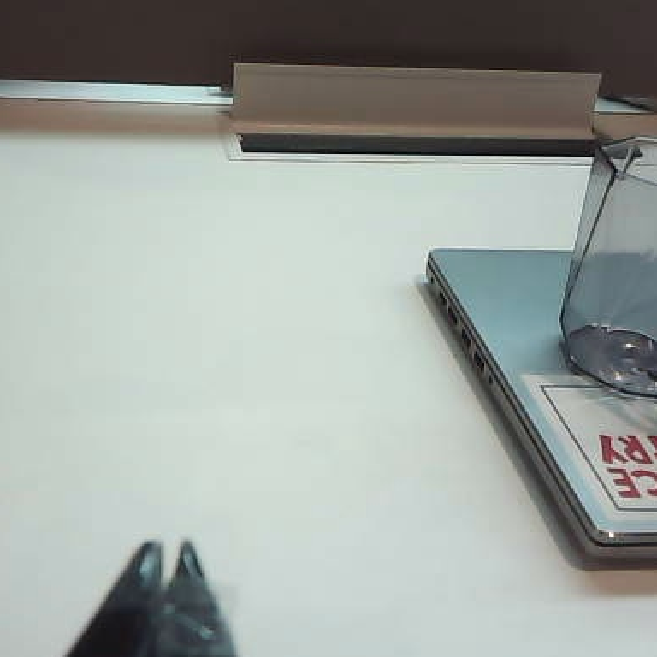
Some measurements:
The along-axis distance from the fingertips to the laptop seen at 652,481 works out to 172 mm.
Compared with the fingertips, the laptop seen at 652,481 sits off to the side by 174 mm to the right.
